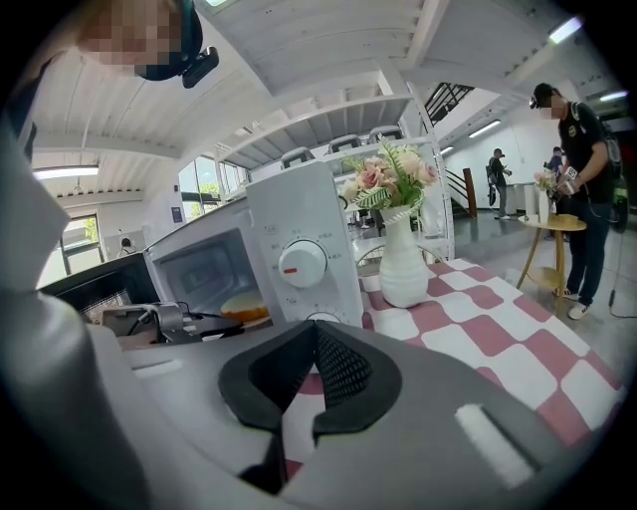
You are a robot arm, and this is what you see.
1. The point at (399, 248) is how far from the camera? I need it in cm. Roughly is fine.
25 centimeters, roughly.
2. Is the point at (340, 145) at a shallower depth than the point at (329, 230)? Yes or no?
No
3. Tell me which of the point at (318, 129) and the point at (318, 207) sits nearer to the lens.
The closer one is the point at (318, 207).
